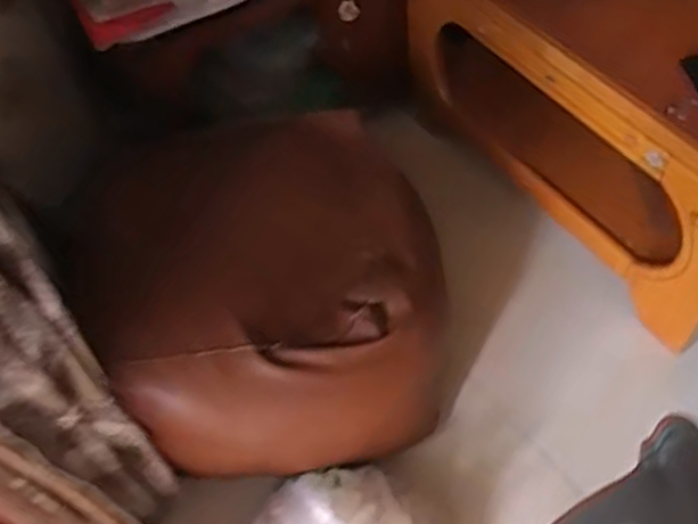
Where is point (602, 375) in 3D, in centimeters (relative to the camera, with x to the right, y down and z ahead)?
(43.5, 19.4, 135.1)

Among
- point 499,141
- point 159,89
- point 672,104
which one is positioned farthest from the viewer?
point 499,141

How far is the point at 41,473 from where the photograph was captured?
95.1cm

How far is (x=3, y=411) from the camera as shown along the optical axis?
967mm

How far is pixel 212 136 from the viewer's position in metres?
1.485

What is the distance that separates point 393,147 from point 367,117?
84 mm

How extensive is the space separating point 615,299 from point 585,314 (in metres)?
0.059

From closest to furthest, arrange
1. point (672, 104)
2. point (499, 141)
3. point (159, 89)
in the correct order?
point (672, 104), point (159, 89), point (499, 141)

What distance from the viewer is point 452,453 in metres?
1.358

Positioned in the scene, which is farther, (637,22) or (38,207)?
(38,207)

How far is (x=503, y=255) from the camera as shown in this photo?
1.640 metres

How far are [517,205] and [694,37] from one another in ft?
1.755

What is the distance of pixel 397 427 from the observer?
48.03 inches

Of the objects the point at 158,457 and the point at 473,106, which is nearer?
the point at 158,457

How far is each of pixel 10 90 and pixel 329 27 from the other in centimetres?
56.4

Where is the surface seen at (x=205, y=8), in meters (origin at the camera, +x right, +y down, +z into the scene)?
(-0.236, -0.417, 1.315)

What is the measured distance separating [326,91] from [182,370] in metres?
0.680

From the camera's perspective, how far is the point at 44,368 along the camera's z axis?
1.007 meters

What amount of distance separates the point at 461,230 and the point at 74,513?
0.944m

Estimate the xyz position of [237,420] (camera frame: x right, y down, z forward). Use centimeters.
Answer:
(-16.0, 22.9, 116.2)

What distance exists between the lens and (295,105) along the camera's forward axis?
1.531 meters

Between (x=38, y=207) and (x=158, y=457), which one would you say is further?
(x=38, y=207)

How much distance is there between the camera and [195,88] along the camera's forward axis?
1413mm
